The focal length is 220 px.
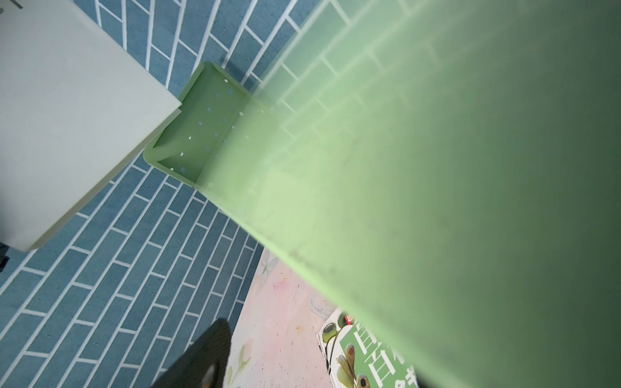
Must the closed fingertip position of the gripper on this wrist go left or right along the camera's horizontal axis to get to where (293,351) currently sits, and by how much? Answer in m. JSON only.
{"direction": "left", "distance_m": 0.041}

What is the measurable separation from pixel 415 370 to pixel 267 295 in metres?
0.418

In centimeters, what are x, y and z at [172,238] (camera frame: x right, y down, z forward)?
(-40.3, 9.6, 61.5)

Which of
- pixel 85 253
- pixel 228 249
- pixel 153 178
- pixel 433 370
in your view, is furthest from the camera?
pixel 228 249

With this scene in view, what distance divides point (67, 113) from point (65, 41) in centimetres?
5.1

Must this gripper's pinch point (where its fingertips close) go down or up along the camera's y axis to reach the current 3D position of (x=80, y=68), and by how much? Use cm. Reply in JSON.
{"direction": "up", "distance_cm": 14.4}

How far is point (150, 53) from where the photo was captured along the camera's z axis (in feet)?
1.461

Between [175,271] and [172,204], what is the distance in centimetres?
17.6

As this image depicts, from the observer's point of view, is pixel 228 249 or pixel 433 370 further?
pixel 228 249

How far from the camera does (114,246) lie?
0.534m

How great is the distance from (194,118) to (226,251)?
17.24 inches

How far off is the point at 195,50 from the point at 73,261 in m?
0.506

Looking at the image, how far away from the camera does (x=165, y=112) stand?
0.598 ft

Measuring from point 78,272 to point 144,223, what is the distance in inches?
5.95

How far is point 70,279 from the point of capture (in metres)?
0.479

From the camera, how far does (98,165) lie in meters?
0.161

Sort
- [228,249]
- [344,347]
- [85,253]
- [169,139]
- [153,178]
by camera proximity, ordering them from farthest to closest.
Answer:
[228,249] > [153,178] > [85,253] > [169,139] > [344,347]

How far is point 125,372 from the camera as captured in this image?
19.99 inches

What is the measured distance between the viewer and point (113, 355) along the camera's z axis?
0.500 metres

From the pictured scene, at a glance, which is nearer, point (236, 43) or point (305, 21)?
point (305, 21)

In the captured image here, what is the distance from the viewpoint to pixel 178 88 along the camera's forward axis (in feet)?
1.672

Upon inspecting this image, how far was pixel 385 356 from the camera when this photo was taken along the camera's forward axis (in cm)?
26.0

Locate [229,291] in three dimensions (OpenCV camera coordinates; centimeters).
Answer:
(-27.0, 26.2, 68.7)

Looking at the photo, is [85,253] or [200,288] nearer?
[85,253]

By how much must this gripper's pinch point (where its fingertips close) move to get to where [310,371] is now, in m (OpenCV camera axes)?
(-0.008, 0.216, 0.273)

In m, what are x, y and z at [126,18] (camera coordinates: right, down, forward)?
(-0.342, -0.311, 0.395)

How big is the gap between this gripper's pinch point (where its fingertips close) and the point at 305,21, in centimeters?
37.0
